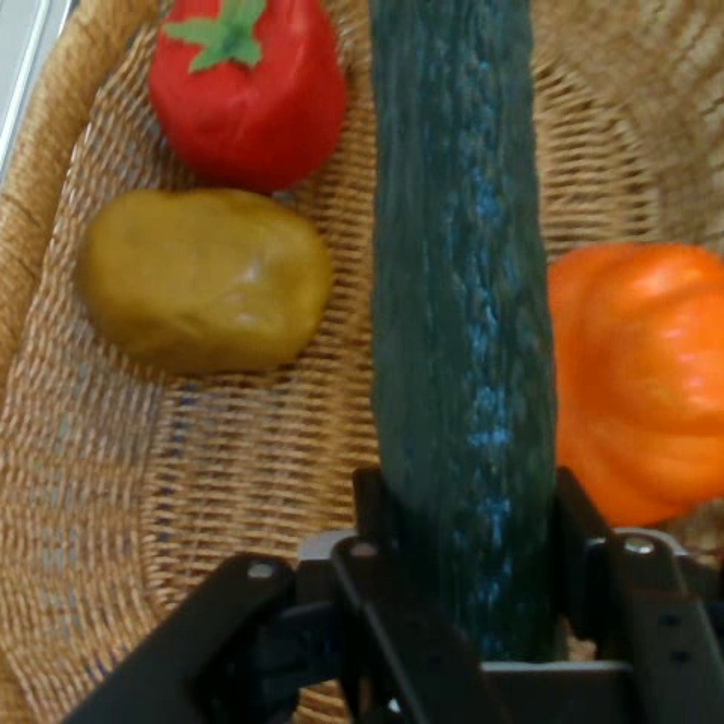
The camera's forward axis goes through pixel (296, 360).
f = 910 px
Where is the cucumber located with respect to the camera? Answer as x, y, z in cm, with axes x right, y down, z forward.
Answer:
(2.8, -0.7, 15.2)
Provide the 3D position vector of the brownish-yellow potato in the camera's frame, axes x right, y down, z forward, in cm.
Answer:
(-3.2, -2.7, 29.8)
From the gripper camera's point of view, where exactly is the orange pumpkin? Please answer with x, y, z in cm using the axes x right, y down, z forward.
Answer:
(9.5, -0.2, 23.7)
